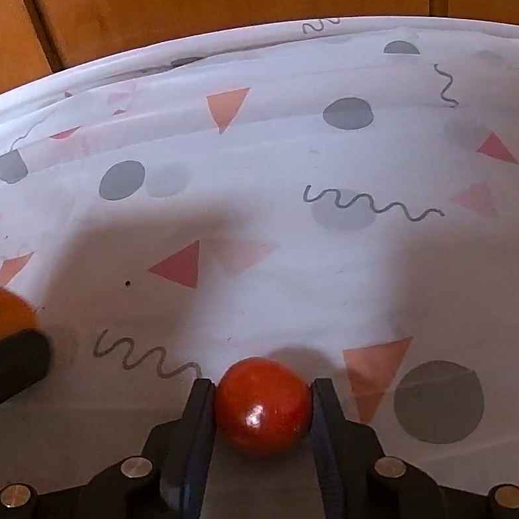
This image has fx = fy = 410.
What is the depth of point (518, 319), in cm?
12.9
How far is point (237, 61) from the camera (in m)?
0.293
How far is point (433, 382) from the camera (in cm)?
12.2
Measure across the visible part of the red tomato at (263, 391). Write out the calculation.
Actual size ~ 2.8 cm
Edges: (263, 357), (263, 456)
Apparent size = 456 - 357 = 99 px
